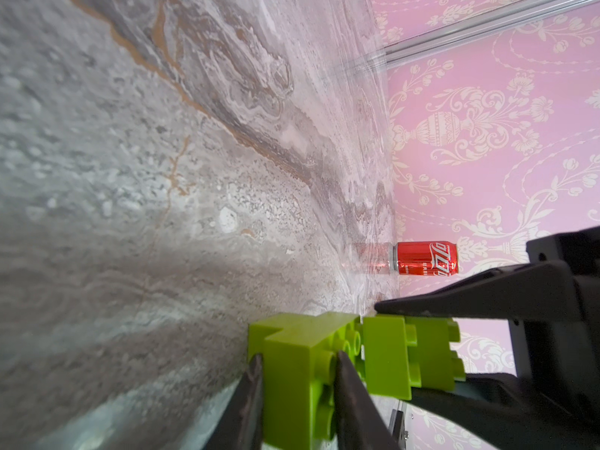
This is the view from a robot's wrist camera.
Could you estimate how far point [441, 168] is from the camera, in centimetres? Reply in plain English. About 63.0 centimetres from the camera.
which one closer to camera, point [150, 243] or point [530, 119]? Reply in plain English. Point [150, 243], it seems.
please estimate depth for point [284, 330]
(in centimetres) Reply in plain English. About 10.3 centimetres from the camera.
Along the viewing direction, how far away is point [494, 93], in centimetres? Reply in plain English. Somewhere near 57.9 centimetres.
